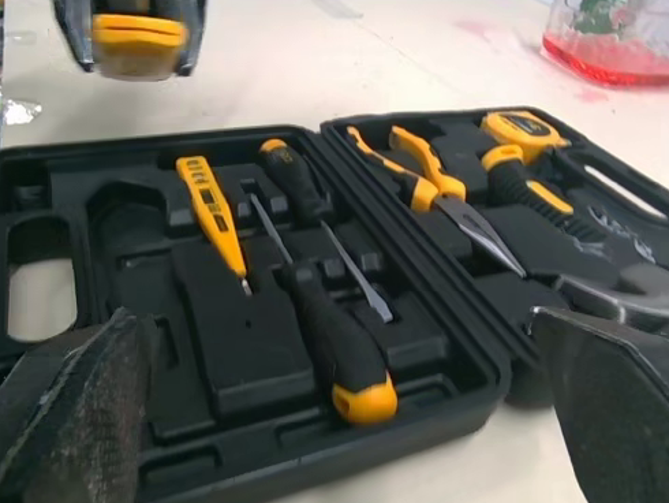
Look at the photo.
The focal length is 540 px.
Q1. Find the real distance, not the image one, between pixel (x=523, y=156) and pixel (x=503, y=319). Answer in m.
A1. 0.181 m

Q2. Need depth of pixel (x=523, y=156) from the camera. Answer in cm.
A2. 36.6 cm

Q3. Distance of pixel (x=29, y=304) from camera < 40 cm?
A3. yes

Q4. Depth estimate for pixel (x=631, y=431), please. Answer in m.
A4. 0.072 m

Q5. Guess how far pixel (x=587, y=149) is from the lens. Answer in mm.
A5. 379 mm

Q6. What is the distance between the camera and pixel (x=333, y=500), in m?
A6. 0.178 m

